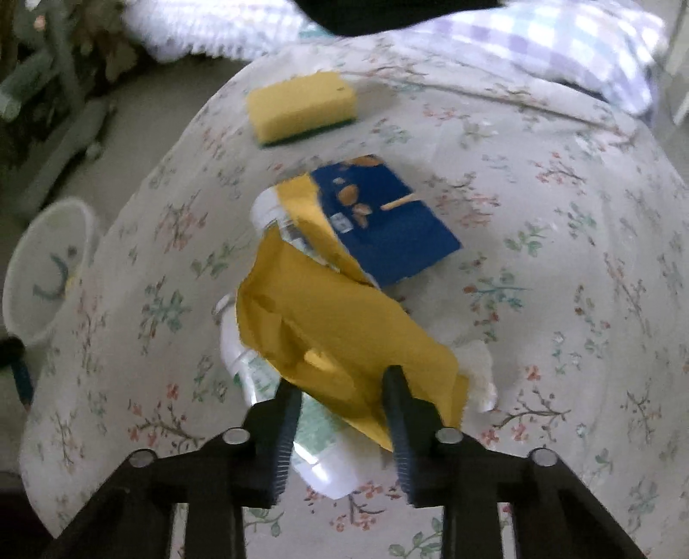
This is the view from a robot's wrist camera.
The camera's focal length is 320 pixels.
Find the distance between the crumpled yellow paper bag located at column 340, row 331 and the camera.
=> The camera is 9.8 centimeters from the crumpled yellow paper bag located at column 340, row 331.
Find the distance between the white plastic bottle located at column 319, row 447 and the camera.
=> The camera is 12.5 centimeters from the white plastic bottle located at column 319, row 447.
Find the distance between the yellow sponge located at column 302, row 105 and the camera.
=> The camera is 22.2 centimeters from the yellow sponge located at column 302, row 105.
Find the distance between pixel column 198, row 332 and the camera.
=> The camera is 18.7 centimeters from pixel column 198, row 332.
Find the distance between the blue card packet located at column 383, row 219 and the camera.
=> The camera is 17.7 centimeters from the blue card packet located at column 383, row 219.
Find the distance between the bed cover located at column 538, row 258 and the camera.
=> The camera is 19.1 centimeters from the bed cover located at column 538, row 258.
